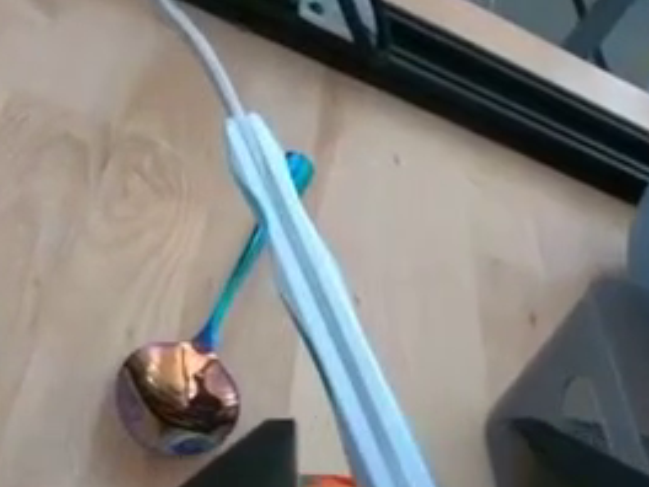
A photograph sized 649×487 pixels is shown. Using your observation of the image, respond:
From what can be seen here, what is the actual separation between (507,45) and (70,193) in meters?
0.39

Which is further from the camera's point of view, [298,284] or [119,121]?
[119,121]

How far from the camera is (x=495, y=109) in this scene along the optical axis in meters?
0.49

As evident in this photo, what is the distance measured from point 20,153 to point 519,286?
0.25 metres

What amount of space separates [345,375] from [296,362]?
21.2 centimetres

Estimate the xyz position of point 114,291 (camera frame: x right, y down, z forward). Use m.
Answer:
(-0.079, 0.019, 0.298)

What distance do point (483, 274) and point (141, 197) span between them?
17.8cm

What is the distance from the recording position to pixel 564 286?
435 mm

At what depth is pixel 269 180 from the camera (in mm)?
118

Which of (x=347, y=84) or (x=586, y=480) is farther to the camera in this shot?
(x=347, y=84)

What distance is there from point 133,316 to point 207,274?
0.135 feet

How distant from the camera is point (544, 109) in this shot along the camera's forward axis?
1.736 feet

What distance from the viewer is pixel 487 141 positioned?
0.50 m

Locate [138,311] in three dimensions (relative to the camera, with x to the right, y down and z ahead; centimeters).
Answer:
(-7.0, 2.6, 29.7)

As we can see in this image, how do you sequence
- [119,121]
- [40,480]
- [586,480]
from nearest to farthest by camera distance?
[586,480], [40,480], [119,121]

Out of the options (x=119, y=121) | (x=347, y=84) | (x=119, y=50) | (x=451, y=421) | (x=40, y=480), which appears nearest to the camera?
(x=40, y=480)

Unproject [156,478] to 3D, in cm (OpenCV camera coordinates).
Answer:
(-5.5, 7.7, 25.3)

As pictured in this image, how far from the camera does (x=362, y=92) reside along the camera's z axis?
0.47m

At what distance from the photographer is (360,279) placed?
1.196 ft

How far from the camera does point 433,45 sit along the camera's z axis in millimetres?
519

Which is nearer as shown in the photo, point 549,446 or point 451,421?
point 549,446

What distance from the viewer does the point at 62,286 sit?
0.946 ft

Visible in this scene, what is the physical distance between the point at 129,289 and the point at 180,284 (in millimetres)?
22
